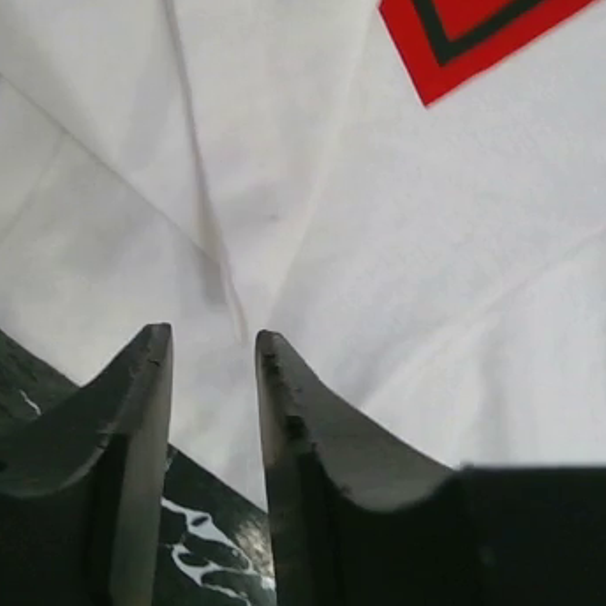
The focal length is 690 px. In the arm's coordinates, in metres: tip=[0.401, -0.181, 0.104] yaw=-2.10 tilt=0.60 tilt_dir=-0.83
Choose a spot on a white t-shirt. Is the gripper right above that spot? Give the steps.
White t-shirt: pixel (117, 78)
Spot straight below the gripper: (165, 233)
Gap right in the image ≈ -0.015 m
Gap up in the image ≈ 0.051 m
Image right, in the arm's axes = (cos(yaw), sin(yaw)) = (cos(-2.10), sin(-2.10)) = (-0.505, -0.863)
Image up, in the arm's axes = (-sin(yaw), cos(yaw)) = (0.863, -0.505)
Move = gap right × image right + gap up × image up = -0.015 × (-0.505, -0.863) + 0.051 × (0.863, -0.505) = (0.052, -0.013) m
Target = tip + move = (0.401, -0.181) + (0.052, -0.013) = (0.453, -0.194) m
Distance to move = √(0.052² + (-0.013)²) = 0.054 m
Lined up (within 0.02 m)? 0.054 ≥ 0.02, so no
